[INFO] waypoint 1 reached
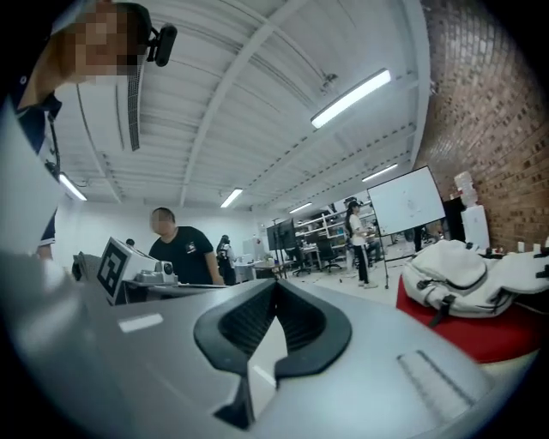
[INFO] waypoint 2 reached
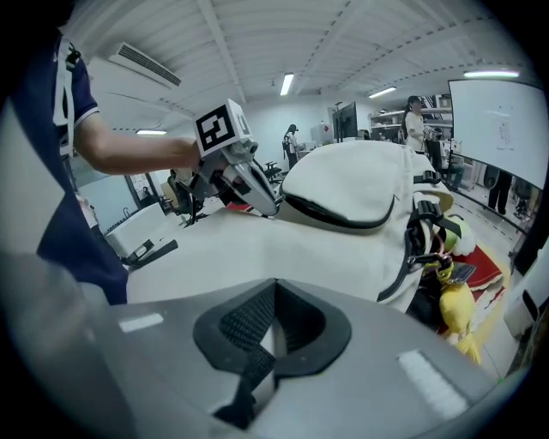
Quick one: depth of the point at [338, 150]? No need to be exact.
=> 0.3 meters.
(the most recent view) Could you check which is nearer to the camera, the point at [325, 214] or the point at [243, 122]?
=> The point at [243, 122].
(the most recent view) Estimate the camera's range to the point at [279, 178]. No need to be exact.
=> 3.6 meters.
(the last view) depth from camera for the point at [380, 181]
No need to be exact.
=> 0.2 meters.
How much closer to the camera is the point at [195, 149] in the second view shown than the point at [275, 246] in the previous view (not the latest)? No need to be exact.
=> 3.1 meters.
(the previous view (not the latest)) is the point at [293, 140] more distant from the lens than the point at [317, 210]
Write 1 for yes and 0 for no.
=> 0
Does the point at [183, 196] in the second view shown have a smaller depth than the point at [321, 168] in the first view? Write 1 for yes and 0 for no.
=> 1
